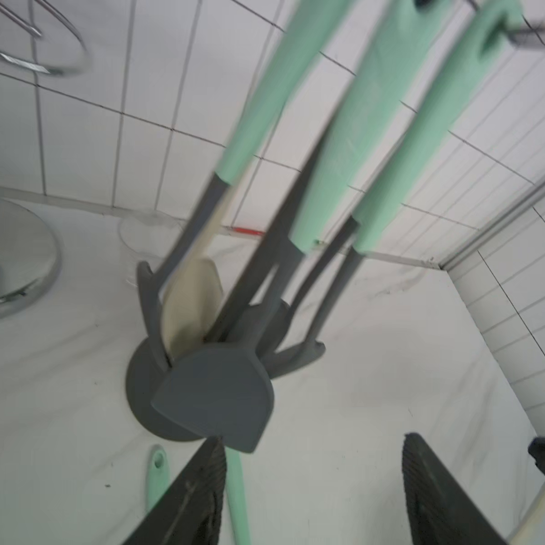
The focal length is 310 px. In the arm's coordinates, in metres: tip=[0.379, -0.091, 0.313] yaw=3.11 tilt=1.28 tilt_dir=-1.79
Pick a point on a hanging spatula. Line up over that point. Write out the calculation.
Hanging spatula: at (218, 401)
Spot straight below the gripper: (146, 537)
Error right in the picture ≈ 0.009 m
Error up in the picture ≈ 0.071 m
Picture right, in the arm's axes = (cos(yaw), sin(yaw)) = (cos(3.11), sin(3.11)) = (-1.000, 0.032)
Picture up, in the arm's axes = (-sin(yaw), cos(yaw)) = (-0.032, -1.000)
Move = error right × picture right + error up × picture up = 0.009 × (-1.000, 0.032) + 0.071 × (-0.032, -1.000) = (-0.011, -0.071) m
Goal = tip + move = (0.379, -0.091) + (-0.011, -0.071) = (0.368, -0.162) m
Distance to move = √((-0.011)² + (-0.071)²) = 0.072 m
Lined up already (within 0.02 m)? 0.072 ≥ 0.02, so no
